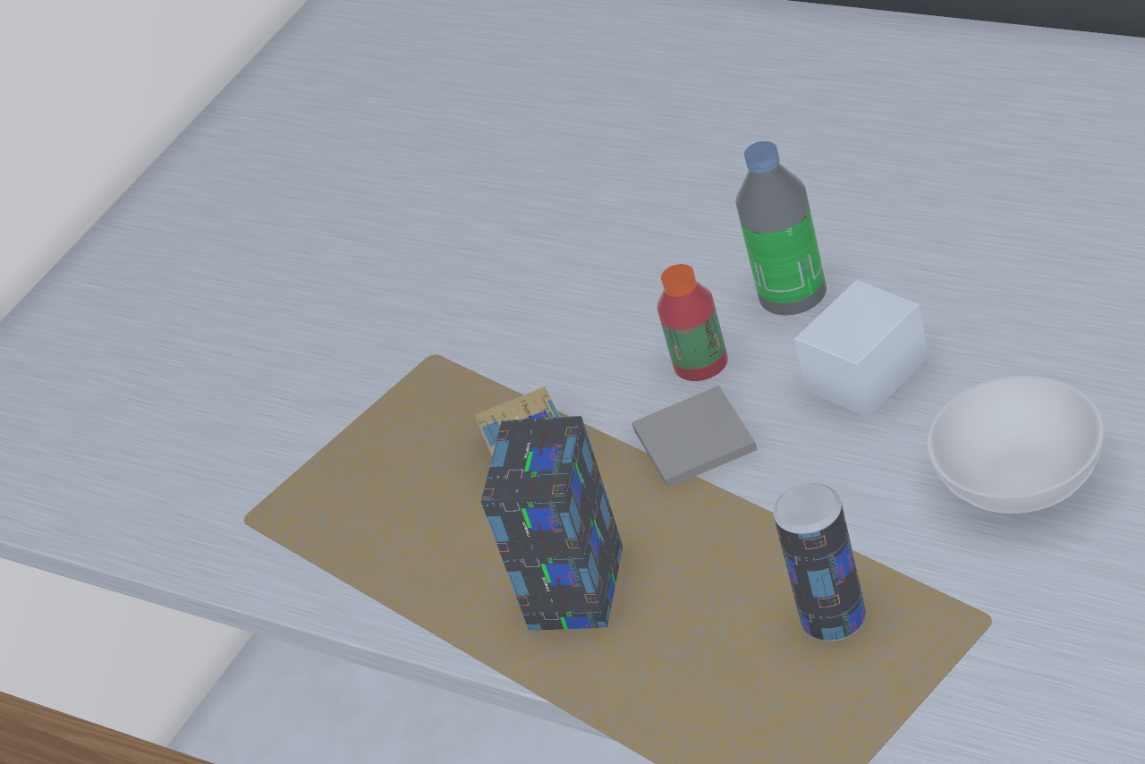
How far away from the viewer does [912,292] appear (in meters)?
2.122

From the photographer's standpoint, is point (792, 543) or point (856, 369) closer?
point (792, 543)

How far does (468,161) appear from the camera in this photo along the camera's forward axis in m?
2.445

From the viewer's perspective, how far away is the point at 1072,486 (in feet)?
6.039

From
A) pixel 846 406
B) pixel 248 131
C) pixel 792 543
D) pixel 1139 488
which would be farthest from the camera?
pixel 248 131

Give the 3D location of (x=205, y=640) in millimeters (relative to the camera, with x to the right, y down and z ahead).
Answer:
(-451, 318, 2824)

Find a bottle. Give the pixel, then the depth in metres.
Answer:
(691, 326), 2.058 metres

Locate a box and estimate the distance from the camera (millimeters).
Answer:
(861, 347), 1986 millimeters

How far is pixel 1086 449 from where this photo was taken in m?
1.897

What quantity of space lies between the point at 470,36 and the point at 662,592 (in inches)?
36.59

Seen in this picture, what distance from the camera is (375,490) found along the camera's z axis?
6.873ft

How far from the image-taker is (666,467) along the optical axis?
79.25 inches

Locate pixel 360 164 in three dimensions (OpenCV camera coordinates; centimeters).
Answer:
(-22.9, -23.6, 248.8)

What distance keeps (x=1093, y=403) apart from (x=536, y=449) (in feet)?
1.512

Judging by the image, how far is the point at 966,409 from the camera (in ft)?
6.369

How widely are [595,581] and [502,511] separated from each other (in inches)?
4.28

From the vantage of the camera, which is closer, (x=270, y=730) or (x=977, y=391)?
(x=977, y=391)

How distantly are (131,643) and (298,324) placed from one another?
594mm

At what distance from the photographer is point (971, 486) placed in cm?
191.5
